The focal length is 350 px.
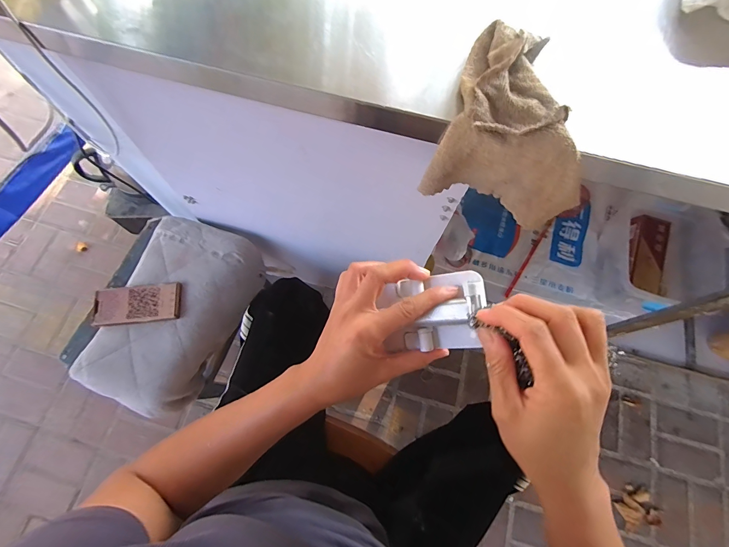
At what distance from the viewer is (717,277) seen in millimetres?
888

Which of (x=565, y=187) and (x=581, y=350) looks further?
(x=565, y=187)

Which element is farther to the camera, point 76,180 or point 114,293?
point 76,180

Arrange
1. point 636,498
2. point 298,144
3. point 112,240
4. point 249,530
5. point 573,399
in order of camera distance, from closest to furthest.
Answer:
point 573,399
point 249,530
point 298,144
point 636,498
point 112,240

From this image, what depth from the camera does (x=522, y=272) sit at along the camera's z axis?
1.055 metres

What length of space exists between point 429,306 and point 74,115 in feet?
2.395

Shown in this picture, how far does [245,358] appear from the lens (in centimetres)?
62.2

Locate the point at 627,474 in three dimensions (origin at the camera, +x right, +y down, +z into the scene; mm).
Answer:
(745, 570, 977)

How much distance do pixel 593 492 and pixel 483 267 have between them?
34.19 inches

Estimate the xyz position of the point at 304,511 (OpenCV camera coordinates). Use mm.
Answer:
(-63, 250, 364)

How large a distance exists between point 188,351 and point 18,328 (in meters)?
0.878

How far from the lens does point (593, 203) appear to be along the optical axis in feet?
3.643

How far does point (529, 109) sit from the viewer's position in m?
0.310

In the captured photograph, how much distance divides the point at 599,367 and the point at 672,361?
3.414 feet

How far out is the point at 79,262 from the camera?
1.194 meters

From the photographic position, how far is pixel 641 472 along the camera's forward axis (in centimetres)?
97.0

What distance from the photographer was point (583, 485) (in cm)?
22.9

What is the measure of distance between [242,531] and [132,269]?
637 mm

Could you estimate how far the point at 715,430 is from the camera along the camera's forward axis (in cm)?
99.4

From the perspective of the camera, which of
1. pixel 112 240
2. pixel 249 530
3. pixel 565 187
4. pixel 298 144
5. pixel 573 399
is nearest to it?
pixel 573 399

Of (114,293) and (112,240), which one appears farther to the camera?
(112,240)

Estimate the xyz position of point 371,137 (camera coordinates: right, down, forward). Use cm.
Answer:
(1.6, -31.1, 78.7)

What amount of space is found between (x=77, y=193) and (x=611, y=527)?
180.5cm
